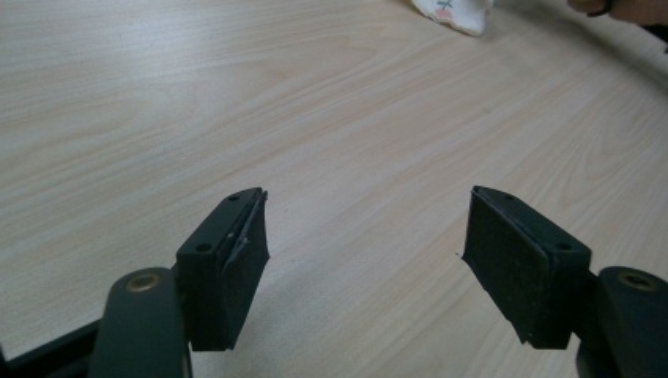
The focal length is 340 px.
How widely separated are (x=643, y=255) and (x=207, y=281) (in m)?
0.254

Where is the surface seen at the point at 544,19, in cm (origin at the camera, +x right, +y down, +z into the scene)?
(23.9, -19.0, 38.1)

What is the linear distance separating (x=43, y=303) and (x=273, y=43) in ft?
0.616

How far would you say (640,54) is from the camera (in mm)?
396

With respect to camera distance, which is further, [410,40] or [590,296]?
[410,40]

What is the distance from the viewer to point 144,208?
0.144 meters

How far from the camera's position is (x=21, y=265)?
0.397 feet

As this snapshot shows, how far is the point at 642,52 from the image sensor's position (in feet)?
1.309

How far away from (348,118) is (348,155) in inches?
1.13

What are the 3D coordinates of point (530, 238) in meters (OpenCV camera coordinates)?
(0.042, 0.011, 0.072)

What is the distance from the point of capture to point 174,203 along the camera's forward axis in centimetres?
14.8

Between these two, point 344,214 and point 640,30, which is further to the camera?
point 640,30

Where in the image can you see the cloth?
[457, 14]

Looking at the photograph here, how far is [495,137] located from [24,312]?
0.258 metres

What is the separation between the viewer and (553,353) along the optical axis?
0.152 meters

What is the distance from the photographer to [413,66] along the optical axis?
0.257 meters

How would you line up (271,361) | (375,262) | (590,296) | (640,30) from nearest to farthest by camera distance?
(590,296) < (271,361) < (375,262) < (640,30)

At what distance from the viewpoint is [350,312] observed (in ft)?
0.463
